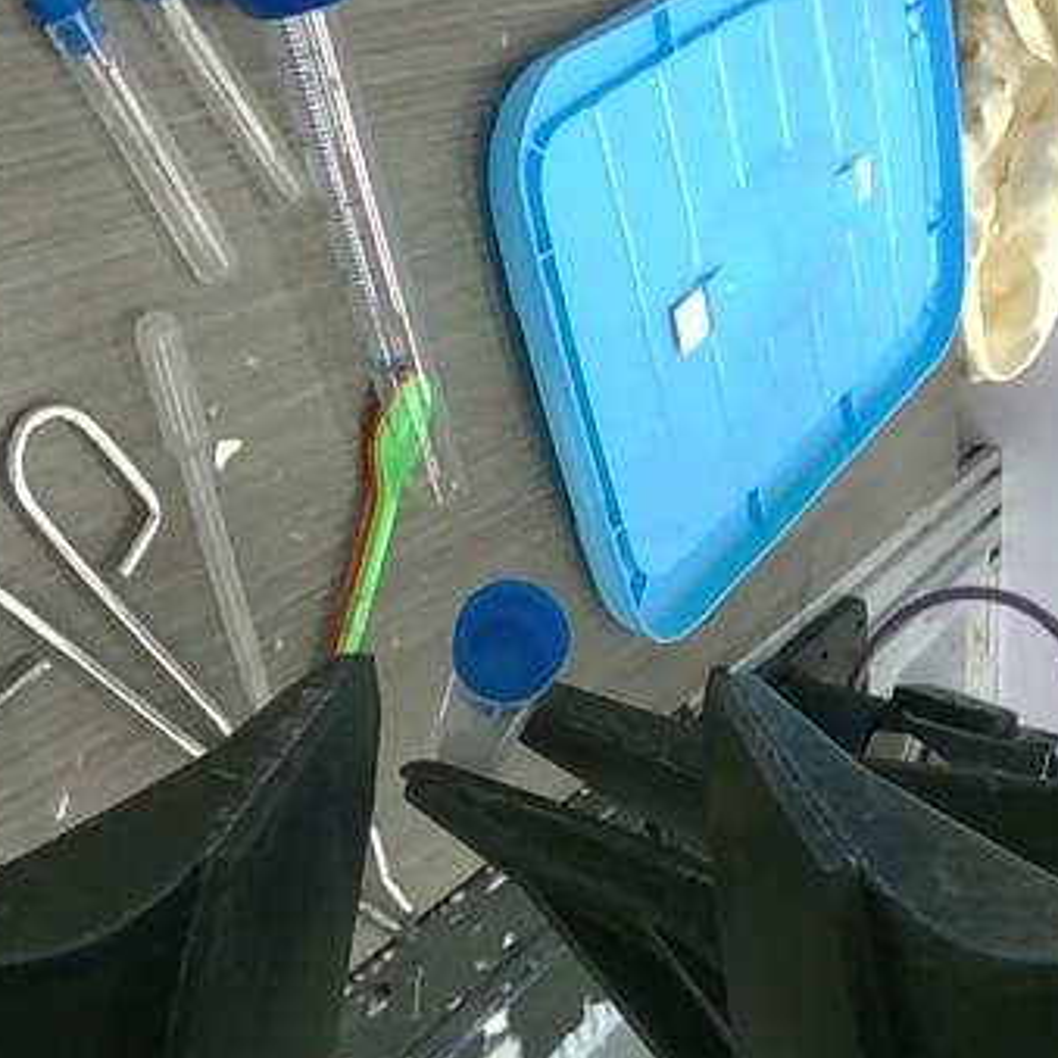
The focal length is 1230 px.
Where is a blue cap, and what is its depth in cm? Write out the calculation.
Pixel: (513, 638)
Edge pixels: (481, 697), (535, 588)
Size in the image = √((535 - 481)² + (697 - 588)²) = 122 px
Real size ≈ 1.3 cm
Distance = focal length × real size / size in the image = 1230 × 1.3 / 122 = 13.1 cm
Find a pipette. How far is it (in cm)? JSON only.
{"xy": [160, 335], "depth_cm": 31.9}
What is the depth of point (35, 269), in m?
0.299
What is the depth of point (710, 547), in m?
0.548
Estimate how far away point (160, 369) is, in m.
0.322
